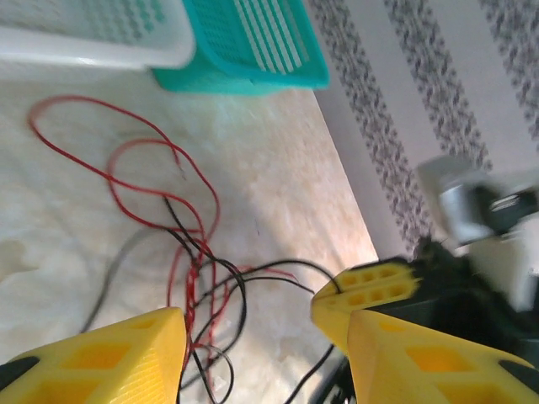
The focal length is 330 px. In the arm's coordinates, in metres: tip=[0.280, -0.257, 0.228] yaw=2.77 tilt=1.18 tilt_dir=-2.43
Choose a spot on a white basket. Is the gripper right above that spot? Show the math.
White basket: at (131, 34)
Spot straight below the gripper: (25, 356)
Error right in the picture: about -0.018 m, after correcting for the viewing angle (in raw pixels, the point is right of the landing spot)
Error up in the picture: about 0.254 m
Picture right, in the arm's axes = (cos(yaw), sin(yaw)) = (cos(2.77), sin(2.77)) = (-0.932, 0.363)
Picture up, in the arm's axes = (-sin(yaw), cos(yaw)) = (-0.363, -0.932)
Move = error right * picture right + error up * picture up = -0.018 * (-0.932, 0.363) + 0.254 * (-0.363, -0.932) = (-0.075, -0.243) m
New position = tip + move = (0.280, -0.257) + (-0.075, -0.243) = (0.205, -0.500) m
Length of the move = sqrt((-0.075)^2 + (-0.243)^2) = 0.254 m
Lined up (within 0.02 m)? 0.254 >= 0.02, so no
